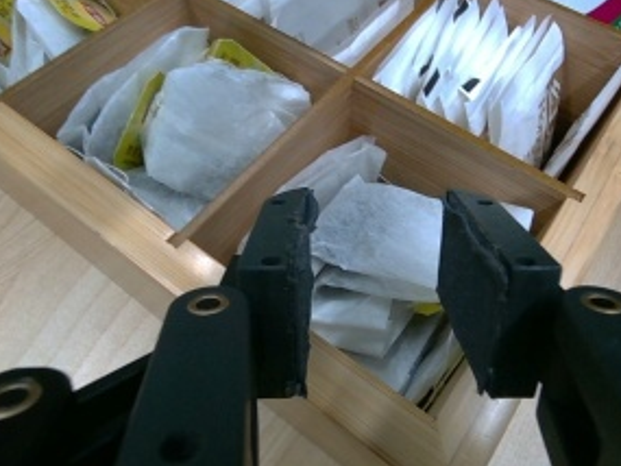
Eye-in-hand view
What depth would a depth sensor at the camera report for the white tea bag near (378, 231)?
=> About 12.7 cm
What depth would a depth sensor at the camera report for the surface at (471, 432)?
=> About 8.9 cm
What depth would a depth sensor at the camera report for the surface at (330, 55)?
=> About 15.3 cm
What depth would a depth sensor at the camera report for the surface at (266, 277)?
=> About 7.1 cm
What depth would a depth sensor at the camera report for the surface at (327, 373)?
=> About 9.5 cm
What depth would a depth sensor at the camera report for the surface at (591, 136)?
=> About 14.8 cm
